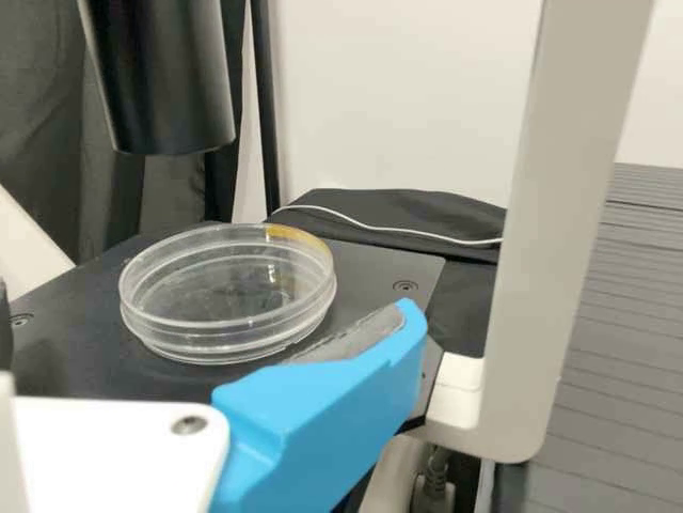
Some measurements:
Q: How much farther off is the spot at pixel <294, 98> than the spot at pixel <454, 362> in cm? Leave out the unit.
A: 70.4
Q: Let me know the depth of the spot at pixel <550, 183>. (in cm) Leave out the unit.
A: 12.7
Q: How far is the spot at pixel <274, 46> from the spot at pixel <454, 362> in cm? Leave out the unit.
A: 82.3
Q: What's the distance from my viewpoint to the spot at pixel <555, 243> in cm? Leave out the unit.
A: 13.2
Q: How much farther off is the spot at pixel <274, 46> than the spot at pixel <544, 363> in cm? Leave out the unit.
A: 73.8
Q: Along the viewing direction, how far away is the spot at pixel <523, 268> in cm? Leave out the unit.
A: 13.9
